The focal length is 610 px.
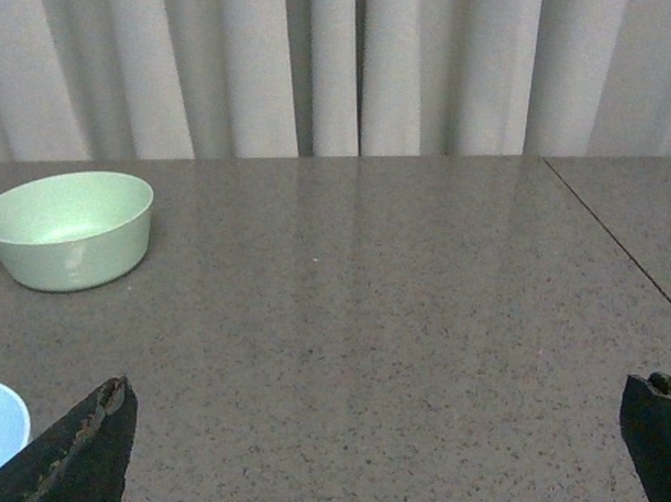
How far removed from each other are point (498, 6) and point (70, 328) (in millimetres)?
464

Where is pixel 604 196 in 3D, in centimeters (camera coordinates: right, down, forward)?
(24.3, -4.9, 55.2)

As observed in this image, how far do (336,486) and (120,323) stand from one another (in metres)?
0.178

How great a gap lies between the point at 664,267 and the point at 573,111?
0.792 feet

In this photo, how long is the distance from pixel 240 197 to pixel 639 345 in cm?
33.3

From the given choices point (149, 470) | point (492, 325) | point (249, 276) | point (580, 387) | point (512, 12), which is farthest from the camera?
point (512, 12)

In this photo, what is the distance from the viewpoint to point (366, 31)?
1.901 ft

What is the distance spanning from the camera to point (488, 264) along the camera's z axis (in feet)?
1.446

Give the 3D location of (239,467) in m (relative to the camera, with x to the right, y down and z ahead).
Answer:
(-0.045, 0.100, 0.277)

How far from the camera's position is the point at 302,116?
2.073 ft

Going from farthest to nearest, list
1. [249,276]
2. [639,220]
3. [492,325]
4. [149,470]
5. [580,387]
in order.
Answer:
[639,220] → [249,276] → [492,325] → [580,387] → [149,470]

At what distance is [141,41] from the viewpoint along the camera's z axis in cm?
56.1

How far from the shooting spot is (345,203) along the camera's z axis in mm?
529

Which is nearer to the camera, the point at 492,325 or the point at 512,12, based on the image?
the point at 492,325

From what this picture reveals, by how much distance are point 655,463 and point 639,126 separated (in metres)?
0.653

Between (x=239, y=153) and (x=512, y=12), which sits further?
(x=239, y=153)

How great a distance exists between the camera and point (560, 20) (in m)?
0.589

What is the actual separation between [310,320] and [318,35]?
31.9 centimetres

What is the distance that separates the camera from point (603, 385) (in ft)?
1.084

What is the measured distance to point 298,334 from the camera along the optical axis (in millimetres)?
366

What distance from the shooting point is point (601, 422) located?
30.6 centimetres

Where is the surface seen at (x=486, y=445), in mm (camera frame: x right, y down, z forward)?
(72, 93, 291)

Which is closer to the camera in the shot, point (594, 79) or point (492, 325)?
point (492, 325)
